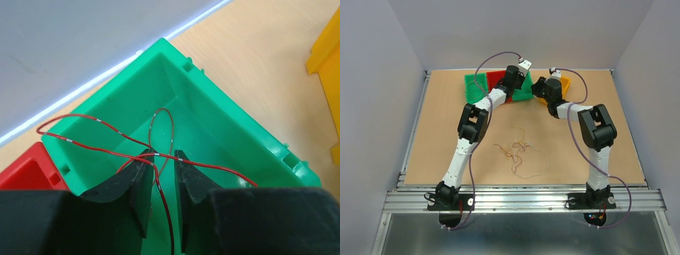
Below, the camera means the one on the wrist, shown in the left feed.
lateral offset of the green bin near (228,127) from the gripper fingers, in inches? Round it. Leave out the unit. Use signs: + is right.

2

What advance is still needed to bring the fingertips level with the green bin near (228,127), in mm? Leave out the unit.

12

